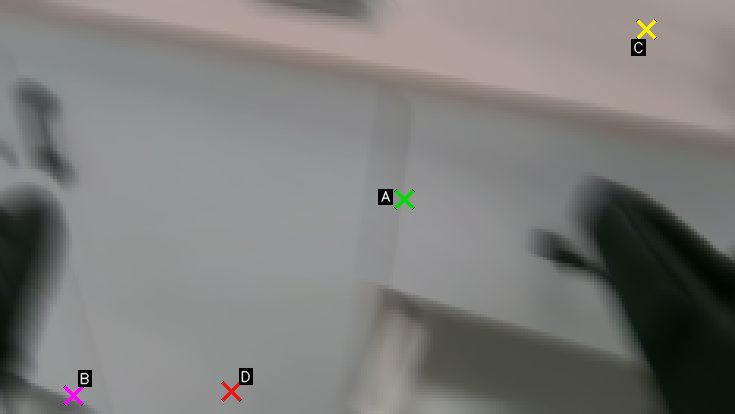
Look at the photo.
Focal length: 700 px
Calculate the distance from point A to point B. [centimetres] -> 62.7 cm
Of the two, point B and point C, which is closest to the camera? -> Pretty sure it's point C.
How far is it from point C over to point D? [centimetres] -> Looks like 56.6 cm.
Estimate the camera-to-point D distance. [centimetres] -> It's 80.5 cm away.
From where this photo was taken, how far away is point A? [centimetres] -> That's 58.0 cm.
